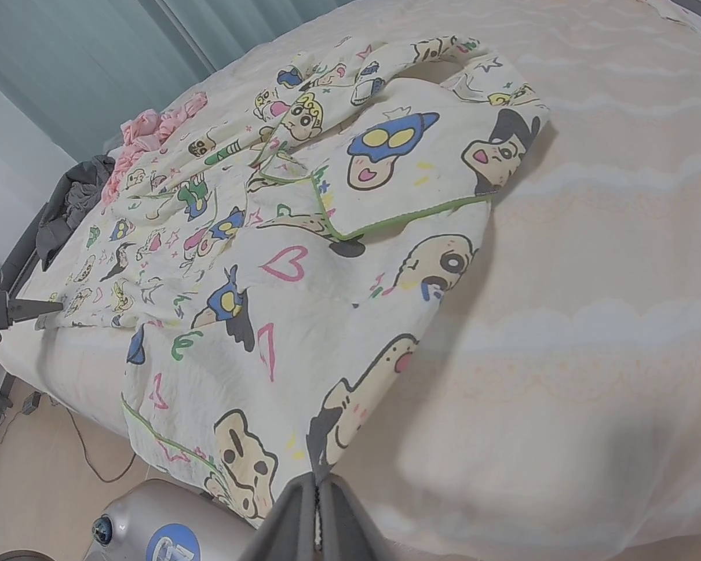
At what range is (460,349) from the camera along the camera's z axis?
0.109 meters

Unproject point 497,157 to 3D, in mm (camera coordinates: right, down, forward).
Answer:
(71, -60, 136)

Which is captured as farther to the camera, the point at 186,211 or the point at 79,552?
the point at 79,552

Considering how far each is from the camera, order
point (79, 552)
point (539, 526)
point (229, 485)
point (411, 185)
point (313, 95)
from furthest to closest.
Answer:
point (79, 552), point (313, 95), point (411, 185), point (229, 485), point (539, 526)

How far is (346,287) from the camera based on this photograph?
12.5 centimetres

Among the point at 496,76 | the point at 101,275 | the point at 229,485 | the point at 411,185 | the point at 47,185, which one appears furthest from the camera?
the point at 47,185

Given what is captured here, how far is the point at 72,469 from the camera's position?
2.231ft

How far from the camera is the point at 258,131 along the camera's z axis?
0.288 meters

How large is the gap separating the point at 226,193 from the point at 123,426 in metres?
0.214

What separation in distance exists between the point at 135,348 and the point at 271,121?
246 millimetres

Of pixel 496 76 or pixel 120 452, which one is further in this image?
pixel 120 452

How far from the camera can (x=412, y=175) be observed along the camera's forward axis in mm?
143

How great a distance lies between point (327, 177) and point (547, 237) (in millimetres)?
115

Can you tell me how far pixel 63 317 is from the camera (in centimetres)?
27.7

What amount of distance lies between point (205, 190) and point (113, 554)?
1.669ft

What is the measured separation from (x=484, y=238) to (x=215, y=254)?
0.169 metres

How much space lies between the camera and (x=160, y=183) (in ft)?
1.225

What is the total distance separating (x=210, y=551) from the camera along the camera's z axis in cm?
21.9

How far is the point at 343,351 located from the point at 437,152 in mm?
104

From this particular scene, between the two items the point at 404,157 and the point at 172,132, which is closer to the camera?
the point at 404,157

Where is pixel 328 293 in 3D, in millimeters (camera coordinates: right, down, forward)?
(-9, 5, 120)

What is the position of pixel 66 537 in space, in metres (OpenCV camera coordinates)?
(-0.954, 0.853, 0.497)

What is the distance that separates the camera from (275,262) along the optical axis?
0.132 meters
